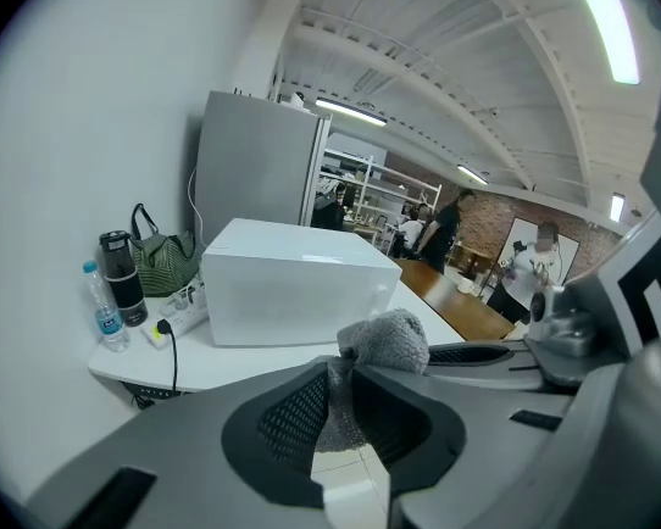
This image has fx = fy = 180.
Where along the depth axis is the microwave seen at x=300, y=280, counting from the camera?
roughly 35.1 centimetres
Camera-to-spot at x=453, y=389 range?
roughly 5.8 centimetres
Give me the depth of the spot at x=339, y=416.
roughly 9.5 centimetres
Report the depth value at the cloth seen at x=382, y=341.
roughly 9.6 centimetres
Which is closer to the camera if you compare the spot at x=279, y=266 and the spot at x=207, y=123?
the spot at x=279, y=266
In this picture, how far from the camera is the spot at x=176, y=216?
roughly 66.4 centimetres
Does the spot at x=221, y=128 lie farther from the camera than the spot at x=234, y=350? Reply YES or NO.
YES
